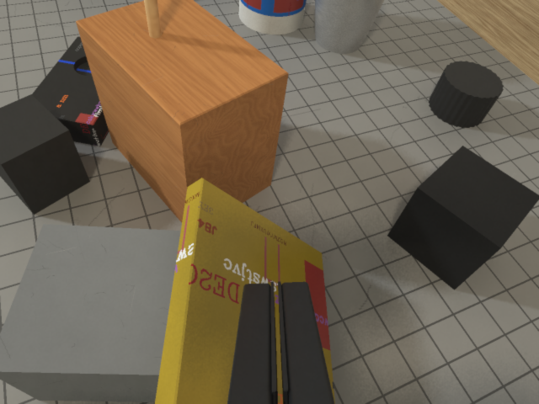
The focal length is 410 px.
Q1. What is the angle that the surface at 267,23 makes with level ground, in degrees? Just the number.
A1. 90

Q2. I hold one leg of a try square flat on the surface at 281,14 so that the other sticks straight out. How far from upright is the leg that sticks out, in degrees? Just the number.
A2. 89

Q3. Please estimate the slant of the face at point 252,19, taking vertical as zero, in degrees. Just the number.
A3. 0

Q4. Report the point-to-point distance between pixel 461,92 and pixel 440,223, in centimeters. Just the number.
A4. 11.7

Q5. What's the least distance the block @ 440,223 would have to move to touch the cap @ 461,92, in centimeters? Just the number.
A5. 7.0

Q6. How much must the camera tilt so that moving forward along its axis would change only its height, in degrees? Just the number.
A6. 37

